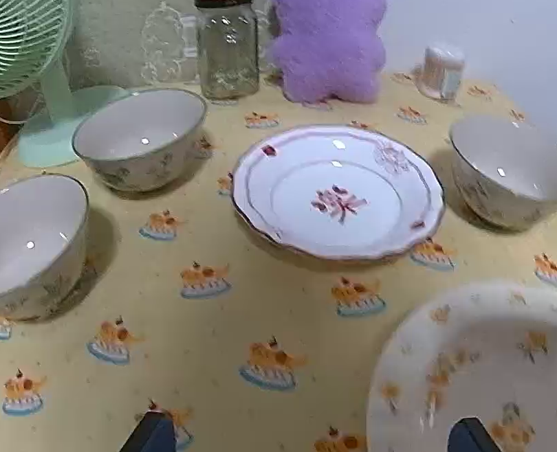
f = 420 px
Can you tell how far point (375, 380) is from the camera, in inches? around 8.3 in
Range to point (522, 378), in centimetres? around 23.1 cm
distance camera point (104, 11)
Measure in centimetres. around 49.7 cm
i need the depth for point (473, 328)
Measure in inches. around 9.4 in
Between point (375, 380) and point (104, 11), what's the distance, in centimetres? around 56.3 cm
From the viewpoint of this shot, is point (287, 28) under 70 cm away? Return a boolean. true
